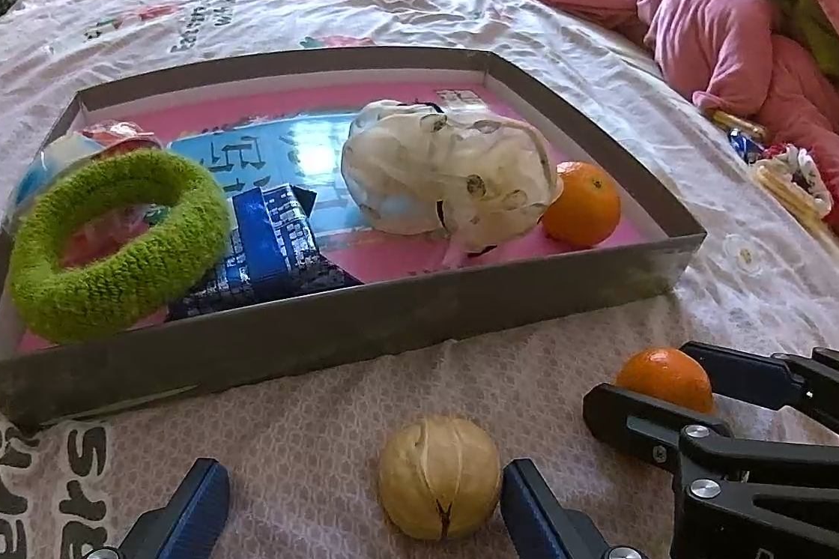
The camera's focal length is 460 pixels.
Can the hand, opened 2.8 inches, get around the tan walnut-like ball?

yes

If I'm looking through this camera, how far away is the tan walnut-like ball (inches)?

4.2 inches

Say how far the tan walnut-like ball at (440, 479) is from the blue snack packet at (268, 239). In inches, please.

3.6 inches

